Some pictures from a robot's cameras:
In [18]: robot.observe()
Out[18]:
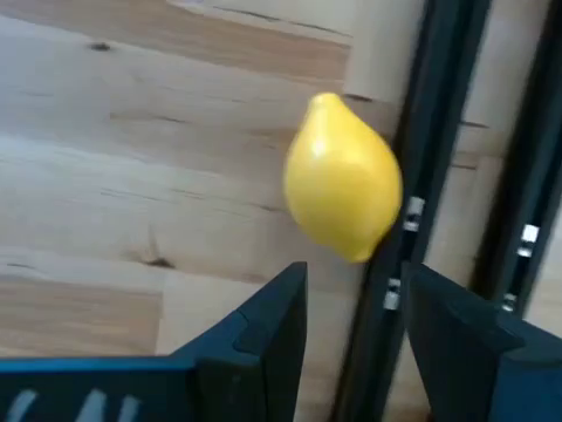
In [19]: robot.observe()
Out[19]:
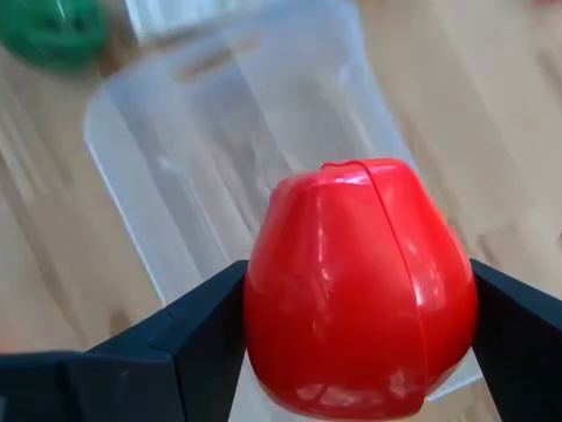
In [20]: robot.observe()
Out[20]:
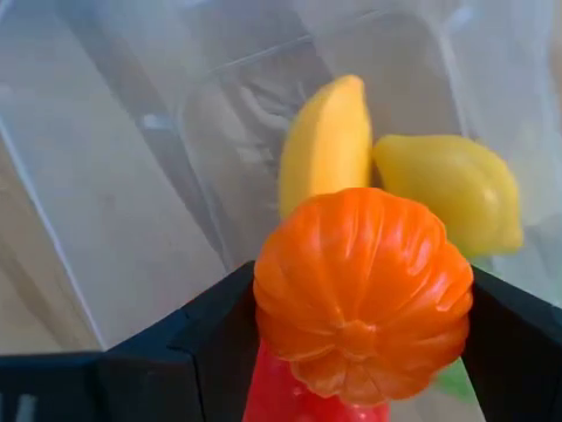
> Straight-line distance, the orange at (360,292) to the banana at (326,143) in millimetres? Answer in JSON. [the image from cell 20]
{"value_mm": 64}
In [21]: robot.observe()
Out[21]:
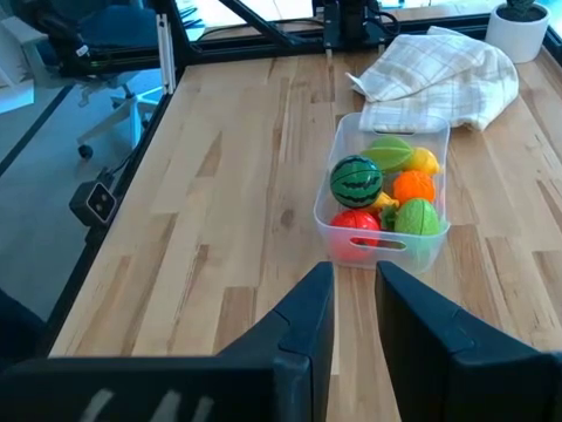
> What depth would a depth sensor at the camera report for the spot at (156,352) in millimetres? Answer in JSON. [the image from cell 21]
{"value_mm": 409}
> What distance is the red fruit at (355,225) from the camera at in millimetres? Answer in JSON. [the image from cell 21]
{"value_mm": 406}
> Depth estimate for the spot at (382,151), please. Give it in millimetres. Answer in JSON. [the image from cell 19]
{"value_mm": 246}
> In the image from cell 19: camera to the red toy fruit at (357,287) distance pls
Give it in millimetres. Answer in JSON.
{"value_mm": 73}
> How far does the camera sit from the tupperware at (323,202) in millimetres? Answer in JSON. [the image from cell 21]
{"value_mm": 460}
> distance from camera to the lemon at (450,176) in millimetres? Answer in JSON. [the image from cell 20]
{"value_mm": 127}
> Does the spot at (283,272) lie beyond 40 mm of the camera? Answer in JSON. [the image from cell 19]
{"value": true}
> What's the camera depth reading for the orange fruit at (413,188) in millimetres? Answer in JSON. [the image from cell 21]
{"value_mm": 434}
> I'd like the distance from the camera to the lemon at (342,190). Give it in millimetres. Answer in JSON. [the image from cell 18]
{"value_mm": 134}
